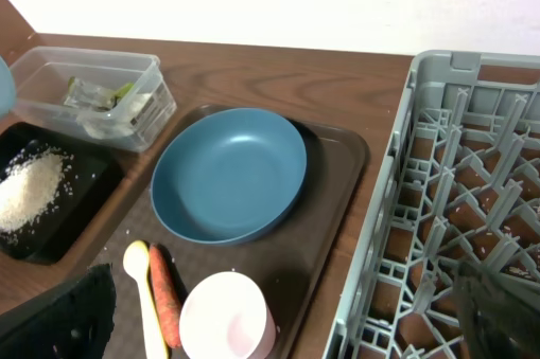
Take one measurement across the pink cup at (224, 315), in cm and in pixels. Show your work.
True span ≈ 7.8 cm
Edges: (181, 315), (271, 315)
Span in the image = 271 - 181 = 90 px
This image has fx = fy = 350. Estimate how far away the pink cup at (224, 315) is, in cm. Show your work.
Depth = focal length * true span / span in the image = 350 * 7.8 / 90 = 30.3 cm
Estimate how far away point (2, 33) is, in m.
0.864
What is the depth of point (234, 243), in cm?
38.2
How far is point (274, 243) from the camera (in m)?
0.409
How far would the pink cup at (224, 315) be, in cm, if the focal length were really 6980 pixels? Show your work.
Depth = focal length * true span / span in the image = 6980 * 7.8 / 90 = 604.9 cm
